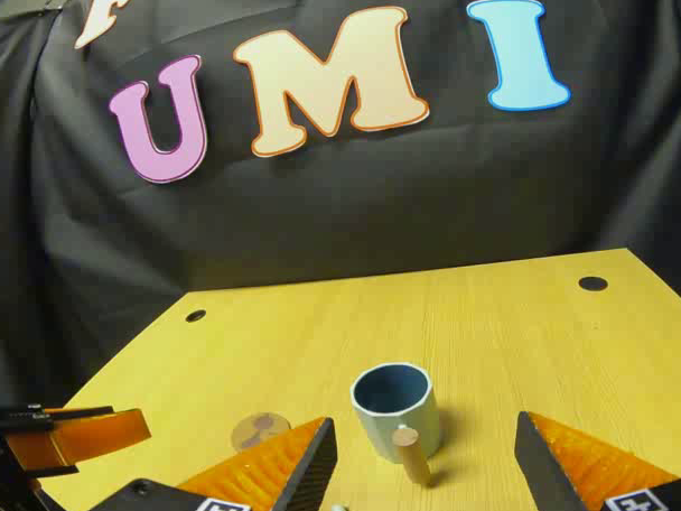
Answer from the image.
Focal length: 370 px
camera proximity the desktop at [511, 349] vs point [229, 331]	the desktop at [511, 349]
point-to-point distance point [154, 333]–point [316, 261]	43.2 centimetres
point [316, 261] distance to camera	80.4 centimetres
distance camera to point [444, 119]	63.5 centimetres
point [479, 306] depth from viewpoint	53.1 centimetres
